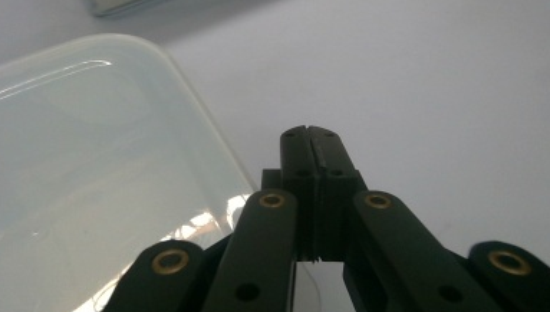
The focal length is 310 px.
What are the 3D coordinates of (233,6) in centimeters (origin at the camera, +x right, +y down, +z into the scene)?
(-2.8, -10.1, 21.3)

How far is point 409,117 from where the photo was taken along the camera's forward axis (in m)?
0.18

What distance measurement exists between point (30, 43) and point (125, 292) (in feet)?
0.68

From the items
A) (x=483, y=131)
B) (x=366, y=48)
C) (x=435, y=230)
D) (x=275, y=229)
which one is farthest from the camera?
(x=366, y=48)

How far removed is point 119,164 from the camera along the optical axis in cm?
16.2

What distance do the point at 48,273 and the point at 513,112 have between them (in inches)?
10.30

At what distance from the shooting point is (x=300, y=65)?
0.19m

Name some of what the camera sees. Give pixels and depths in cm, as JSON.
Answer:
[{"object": "translucent white container", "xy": [89, 167], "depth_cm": 16.1}]

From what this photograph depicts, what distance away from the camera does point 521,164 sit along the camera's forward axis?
169mm

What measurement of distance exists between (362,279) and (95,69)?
189 millimetres

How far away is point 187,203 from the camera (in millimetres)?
154

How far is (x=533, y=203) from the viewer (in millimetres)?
160

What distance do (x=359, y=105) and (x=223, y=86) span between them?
0.265 ft

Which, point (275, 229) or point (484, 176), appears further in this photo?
point (484, 176)

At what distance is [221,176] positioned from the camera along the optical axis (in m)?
0.16

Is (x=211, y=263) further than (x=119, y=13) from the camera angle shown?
No

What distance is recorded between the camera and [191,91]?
0.600 feet

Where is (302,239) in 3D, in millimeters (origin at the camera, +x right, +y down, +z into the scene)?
(7, 23, 84)
